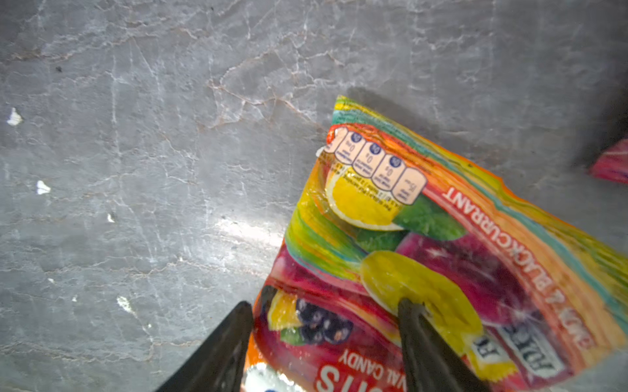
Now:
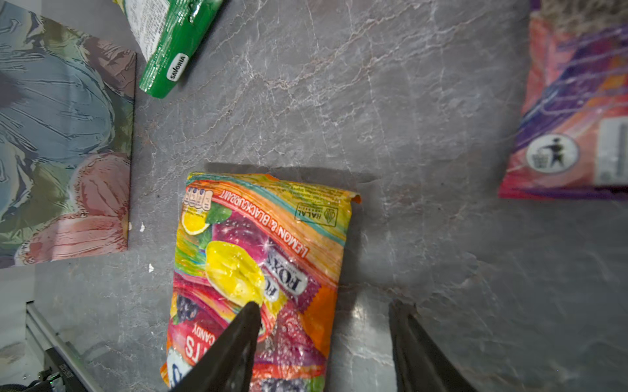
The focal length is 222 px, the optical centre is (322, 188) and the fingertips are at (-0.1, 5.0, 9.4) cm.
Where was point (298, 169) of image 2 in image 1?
[363, 93]
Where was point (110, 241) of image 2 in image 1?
out of view
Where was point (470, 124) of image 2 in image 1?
[582, 97]
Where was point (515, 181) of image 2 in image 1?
[613, 164]
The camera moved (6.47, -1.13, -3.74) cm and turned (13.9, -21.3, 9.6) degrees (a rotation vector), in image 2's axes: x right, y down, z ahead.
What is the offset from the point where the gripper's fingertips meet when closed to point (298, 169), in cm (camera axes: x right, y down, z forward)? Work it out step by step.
In image 1: (363, 93)
Lens distortion: small
With the camera's turn undone = (363, 93) rotated by (-13.9, 21.3, -9.6) degrees = (438, 131)
Shift in x = 438 − 298 = 140 px
Pixels from centre = 438 − 322 = 116 px
Depth = (focal length × move right − pixels from centre × move ahead) ÷ shift = (222 × 6.47 − 116 × (-3.74)) ÷ 140 = (1436.34 − (-433.84)) ÷ 140 = 1870.18 ÷ 140 = 13.4 cm
Right of the camera = (x − centre x) × depth ÷ focal length = (298 − 322) × 13.4 ÷ 222 = -1.4 cm
Down from the camera = (y − centre y) × depth ÷ focal length = (169 − 188) × 13.4 ÷ 222 = -1.1 cm
From the fingertips = (right, down, depth) − fingertips = (-1.4, -1.1, 13.4) − (-0.1, 5.0, 9.4) = (-1.3, -6.1, 4.0) cm
If I closed now, would that point be between the fingertips? no
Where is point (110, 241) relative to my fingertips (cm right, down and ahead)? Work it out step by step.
In image 1: out of view, so can't triangulate
Depth ≈ 23.3 cm
Right of the camera ≈ -22.3 cm
Down from the camera ≈ 5.3 cm
From the fingertips = (right, down, depth) − fingertips = (-22.3, 5.3, 23.3) − (-0.1, 5.0, 9.4) = (-22.2, 0.3, 13.9) cm
If I closed now, would that point be between the fingertips? no
